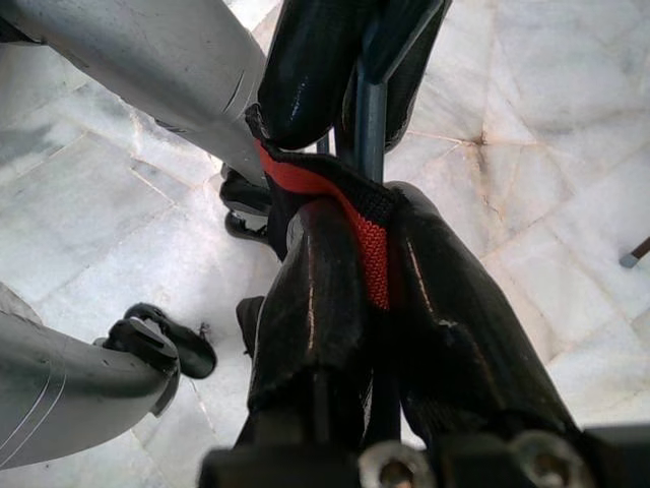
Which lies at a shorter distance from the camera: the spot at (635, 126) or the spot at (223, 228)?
The spot at (223, 228)
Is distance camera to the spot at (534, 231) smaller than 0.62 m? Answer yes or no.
No
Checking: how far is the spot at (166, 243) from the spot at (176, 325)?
0.160 m
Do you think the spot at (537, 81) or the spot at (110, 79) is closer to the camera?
The spot at (110, 79)
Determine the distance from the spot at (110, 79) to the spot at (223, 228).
0.570 m
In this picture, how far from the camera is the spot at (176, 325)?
0.716 m
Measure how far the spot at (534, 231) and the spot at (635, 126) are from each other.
0.366 m
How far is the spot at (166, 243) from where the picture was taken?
0.774 m
